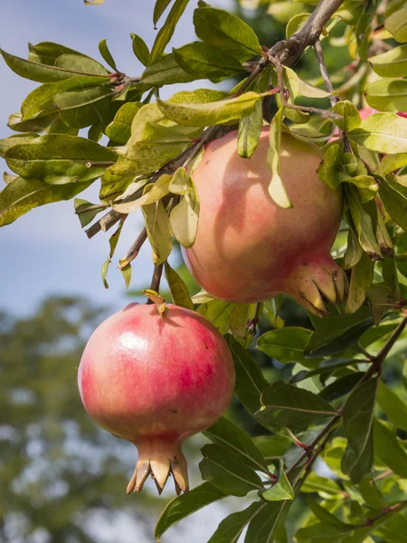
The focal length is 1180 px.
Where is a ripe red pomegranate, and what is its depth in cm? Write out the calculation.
Position in the image: (156, 385)
Edges: (152, 305), (161, 490)
Apparent span = √((161 − 152)² + (490 − 305)²) = 185 px
True span ≈ 9.4 cm
Depth = focal length × true span / apparent span = 1180 × 9.4 / 185 = 60.0 cm
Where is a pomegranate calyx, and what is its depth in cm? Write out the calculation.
Position in the image: (160, 466)
Edges: (134, 471), (186, 464)
Apparent span = √((186 − 134)² + (471 − 464)²) = 52 px
True span ≈ 2.8 cm
Depth = focal length × true span / apparent span = 1180 × 2.8 / 52 = 63.5 cm
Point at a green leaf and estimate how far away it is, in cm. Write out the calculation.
Position in the image: (60, 159)
Edges: (5, 158), (116, 159)
Apparent span = √((116 − 5)² + (159 − 158)²) = 111 px
True span ≈ 6.1 cm
Depth = focal length × true span / apparent span = 1180 × 6.1 / 111 = 64.8 cm
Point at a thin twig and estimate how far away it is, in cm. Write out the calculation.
Position in the image: (325, 72)
Edges: (316, 41), (334, 105)
Apparent span = √((334 − 316)² + (105 − 41)²) = 66 px
True span ≈ 3.6 cm
Depth = focal length × true span / apparent span = 1180 × 3.6 / 66 = 64.4 cm
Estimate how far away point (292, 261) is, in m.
0.583
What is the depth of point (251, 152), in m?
0.569
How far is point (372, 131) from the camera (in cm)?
60.3
